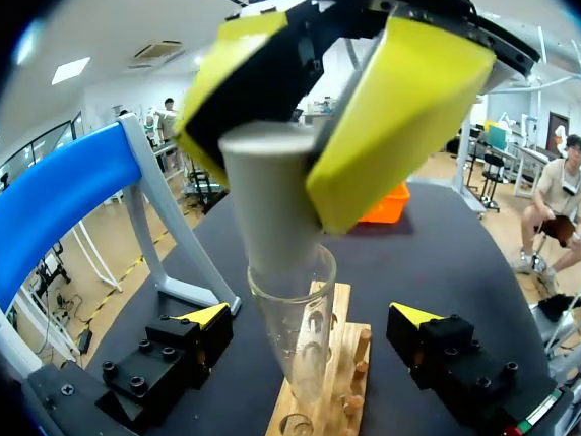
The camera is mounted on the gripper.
**Is the spot at (156, 231) further away from the camera than the spot at (154, 91)?**
no

**Determine the distance from the spot at (188, 296) to the spot at (156, 231). Answer in centimeters. No need to be exact. Just the number.**
222

**Give me the depth of the spot at (181, 236). Answer in centimeters. No need to be exact. Just the number.**
21

**How far into the scene is the spot at (406, 212), counting from the camera (centimeters)? No need to be exact. Just the number.**
44

**Guess how far the spot at (432, 269) is from the lens. Answer in centimeters. No need to be exact. Just the number.**
29

**The spot at (188, 296) or the spot at (153, 211), which one's closer?**
spot at (188, 296)

**Roughly how far is the spot at (181, 236) from the spot at (154, 91) in the actual scene (centimeters)? No need to be exact. Just the number.**
553

